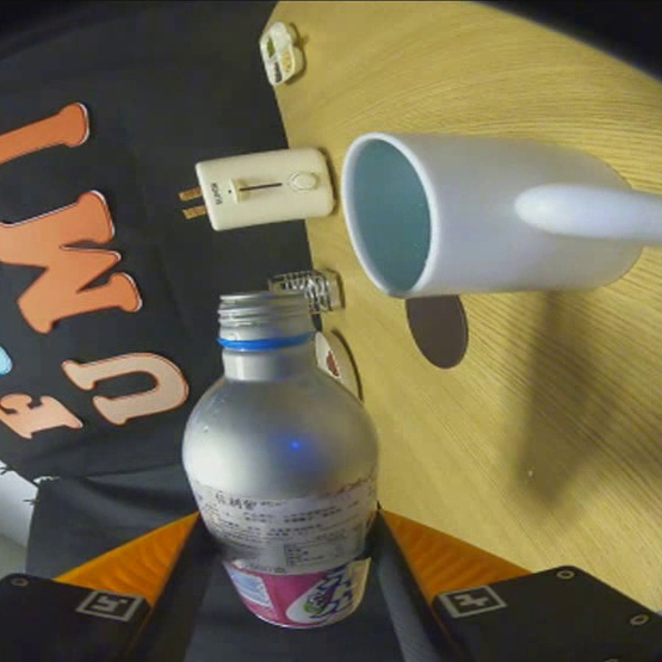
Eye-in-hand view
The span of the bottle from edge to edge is 0.056 m.
